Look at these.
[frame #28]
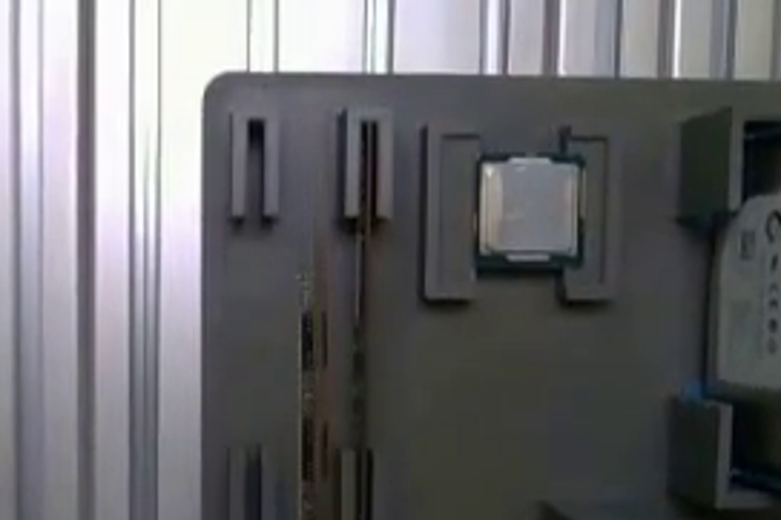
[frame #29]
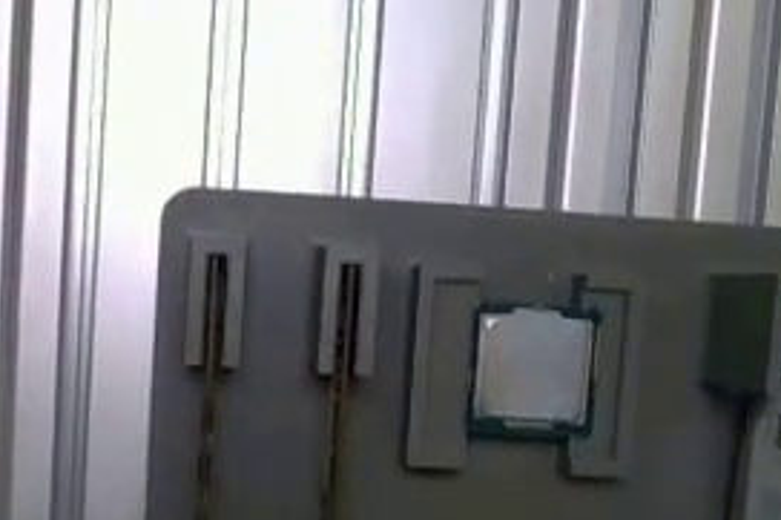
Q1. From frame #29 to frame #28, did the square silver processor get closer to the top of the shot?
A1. Yes

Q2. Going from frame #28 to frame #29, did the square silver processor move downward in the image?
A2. Yes

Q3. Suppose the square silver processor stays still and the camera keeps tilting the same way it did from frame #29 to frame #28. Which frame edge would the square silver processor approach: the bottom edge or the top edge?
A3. The top edge

